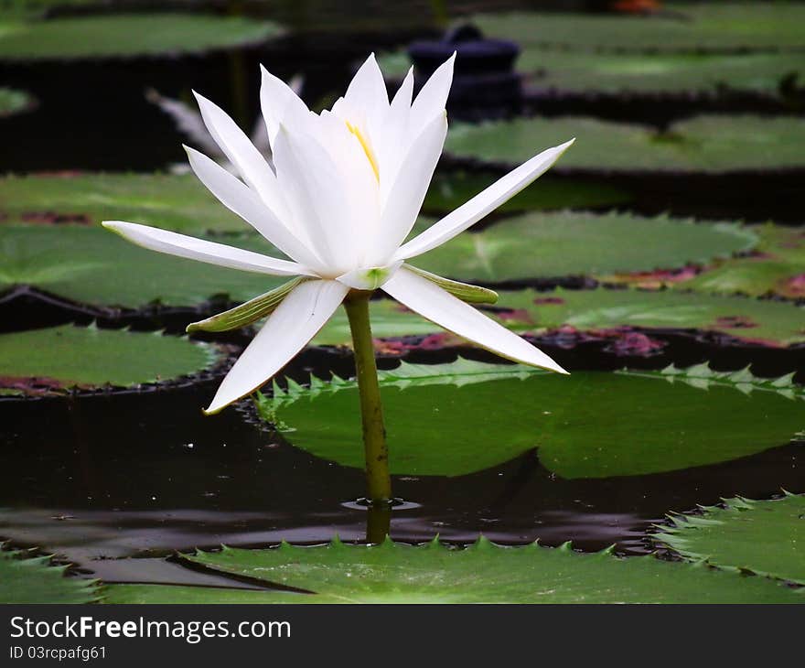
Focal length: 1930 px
For the white water lily flower versus the white petal @ [204, 250], the larger object is the white water lily flower.
The distance from the white water lily flower @ [341, 216] to the white petal @ [204, 250] is 2 in.
